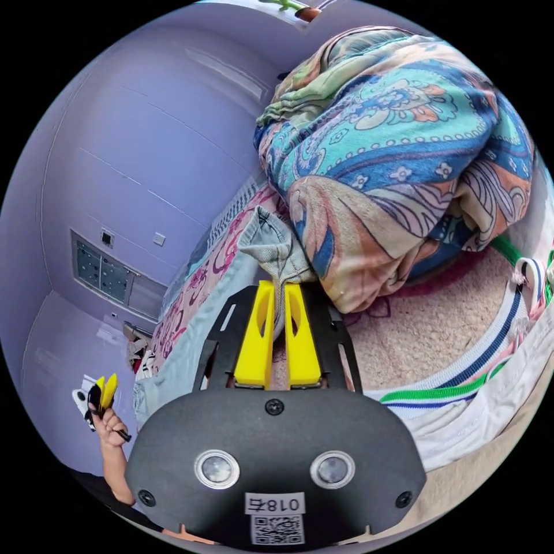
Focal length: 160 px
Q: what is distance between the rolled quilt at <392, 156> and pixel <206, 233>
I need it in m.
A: 1.273
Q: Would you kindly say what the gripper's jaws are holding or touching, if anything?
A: The yellow jaws are at a piece of light greyish-blue fabric, which appears to be pinched between their tips.
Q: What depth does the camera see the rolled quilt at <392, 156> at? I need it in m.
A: 0.058
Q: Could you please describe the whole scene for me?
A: This is a fisheye view of a room with pale purple-looking walls, seen from just behind a black gripper with yellow jaws. In front of it are a large bundle of colourful patterned fabric and other cloths and striped straps on a soft surface. At the lower left, a person's raised hand is holding another device with yellow jaws.
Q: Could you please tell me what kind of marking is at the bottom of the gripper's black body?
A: There is a white label with a QR code and some printed characters, which appear upside down.
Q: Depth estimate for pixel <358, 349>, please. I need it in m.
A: 0.128
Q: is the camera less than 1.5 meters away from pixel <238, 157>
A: Yes
